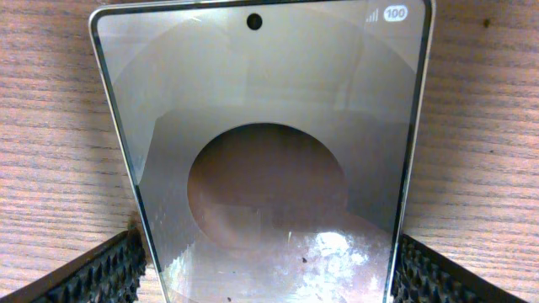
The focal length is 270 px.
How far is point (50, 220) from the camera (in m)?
0.095
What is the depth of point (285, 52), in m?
0.066
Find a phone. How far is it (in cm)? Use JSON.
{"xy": [264, 89], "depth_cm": 7.0}
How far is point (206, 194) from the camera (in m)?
0.083
